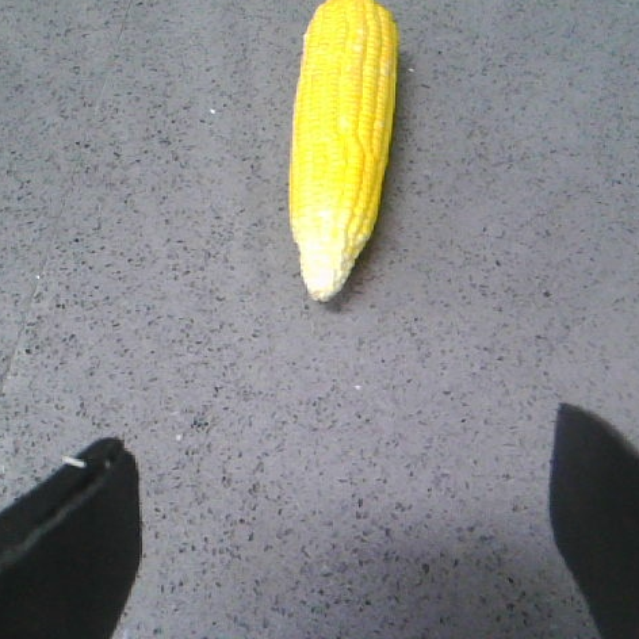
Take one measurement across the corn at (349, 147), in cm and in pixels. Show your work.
True size: about 4.5 cm
Edges: (293, 142), (387, 152)
Size in the image = sqrt((387 - 293)^2 + (152 - 142)^2) = 95 px
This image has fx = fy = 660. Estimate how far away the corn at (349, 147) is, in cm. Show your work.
Depth = focal length * true size / size in the image = 660 * 4.5 / 95 = 31.3 cm
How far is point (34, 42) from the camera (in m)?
0.400
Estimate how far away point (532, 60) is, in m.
0.410
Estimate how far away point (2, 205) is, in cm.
33.2
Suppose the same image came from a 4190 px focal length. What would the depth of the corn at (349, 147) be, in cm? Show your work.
Depth = focal length * true size / size in the image = 4190 * 4.5 / 95 = 198.5 cm
